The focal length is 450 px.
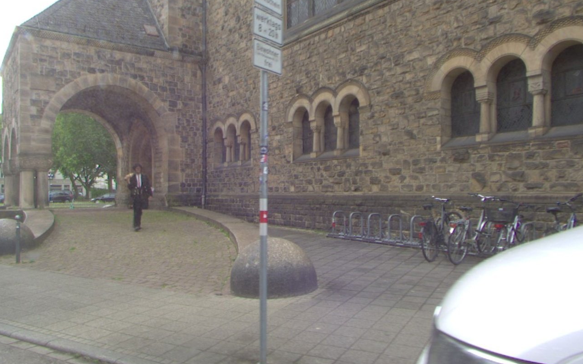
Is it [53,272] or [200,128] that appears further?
[200,128]

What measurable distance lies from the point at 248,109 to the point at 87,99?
883 cm

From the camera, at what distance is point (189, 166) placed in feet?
61.2

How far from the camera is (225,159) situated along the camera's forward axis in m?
18.6

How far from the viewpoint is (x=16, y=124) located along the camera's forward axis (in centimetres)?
1609

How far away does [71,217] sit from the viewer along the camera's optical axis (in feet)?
48.0

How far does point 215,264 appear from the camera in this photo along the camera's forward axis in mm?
8355

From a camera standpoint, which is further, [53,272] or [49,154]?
[49,154]

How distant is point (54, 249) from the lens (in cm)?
981

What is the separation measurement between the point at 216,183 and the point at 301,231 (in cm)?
617

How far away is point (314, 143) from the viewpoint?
14.9 metres

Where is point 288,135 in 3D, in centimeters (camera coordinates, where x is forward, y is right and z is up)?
(1461, -10, 147)

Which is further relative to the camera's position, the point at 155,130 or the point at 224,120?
the point at 155,130

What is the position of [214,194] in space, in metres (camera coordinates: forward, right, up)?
(18.34, -3.21, -0.51)

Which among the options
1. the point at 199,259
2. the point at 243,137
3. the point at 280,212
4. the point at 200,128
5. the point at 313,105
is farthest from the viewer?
the point at 200,128

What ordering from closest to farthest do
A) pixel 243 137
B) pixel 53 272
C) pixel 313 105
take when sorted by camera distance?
pixel 53 272, pixel 313 105, pixel 243 137

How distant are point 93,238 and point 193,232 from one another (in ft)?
8.86

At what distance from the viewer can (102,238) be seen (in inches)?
445

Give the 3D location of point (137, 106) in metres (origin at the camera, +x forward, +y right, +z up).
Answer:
(19.29, -6.75, 3.20)

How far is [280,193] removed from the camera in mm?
14873

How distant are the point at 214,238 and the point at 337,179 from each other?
3.86 metres

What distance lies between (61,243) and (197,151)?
906 centimetres

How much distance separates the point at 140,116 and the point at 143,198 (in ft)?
25.9
